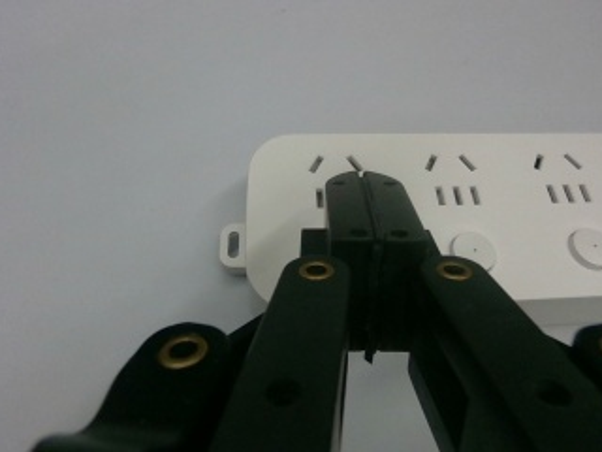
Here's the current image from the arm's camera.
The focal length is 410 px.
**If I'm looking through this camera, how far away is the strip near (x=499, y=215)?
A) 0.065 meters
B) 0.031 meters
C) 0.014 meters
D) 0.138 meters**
D) 0.138 meters

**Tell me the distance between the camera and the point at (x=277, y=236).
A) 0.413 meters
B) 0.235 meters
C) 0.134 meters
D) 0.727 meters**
C) 0.134 meters

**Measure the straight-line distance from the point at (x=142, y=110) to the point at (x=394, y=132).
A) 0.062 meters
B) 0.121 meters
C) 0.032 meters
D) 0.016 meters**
B) 0.121 meters

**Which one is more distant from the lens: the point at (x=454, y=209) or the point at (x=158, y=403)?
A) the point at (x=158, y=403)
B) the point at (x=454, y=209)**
B) the point at (x=454, y=209)

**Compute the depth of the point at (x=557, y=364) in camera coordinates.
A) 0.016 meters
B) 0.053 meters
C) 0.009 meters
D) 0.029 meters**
B) 0.053 meters

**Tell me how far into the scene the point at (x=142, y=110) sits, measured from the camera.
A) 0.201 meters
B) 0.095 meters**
A) 0.201 meters

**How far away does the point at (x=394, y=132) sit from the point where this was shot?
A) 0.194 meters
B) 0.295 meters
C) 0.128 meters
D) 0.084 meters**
A) 0.194 meters

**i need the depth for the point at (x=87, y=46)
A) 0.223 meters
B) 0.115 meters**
A) 0.223 meters

